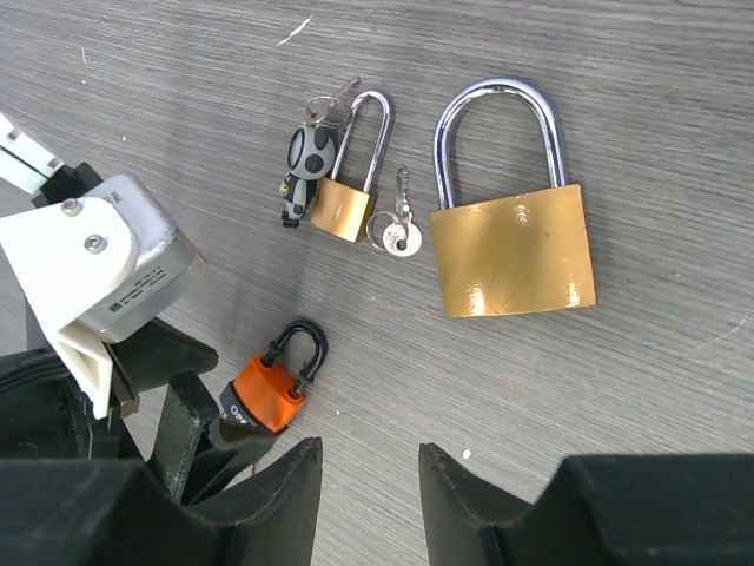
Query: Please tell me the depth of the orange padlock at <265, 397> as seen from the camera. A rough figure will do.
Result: 12 inches.
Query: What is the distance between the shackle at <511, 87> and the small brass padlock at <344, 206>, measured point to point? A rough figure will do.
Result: 4 inches.
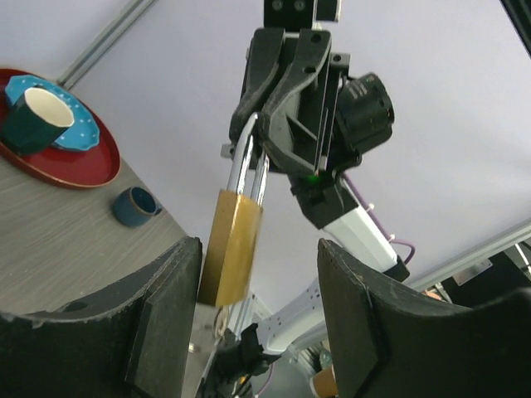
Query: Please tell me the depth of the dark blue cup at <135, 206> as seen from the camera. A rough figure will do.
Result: 27 inches.
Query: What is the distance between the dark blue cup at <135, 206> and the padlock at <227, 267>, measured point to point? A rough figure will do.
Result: 24 inches.
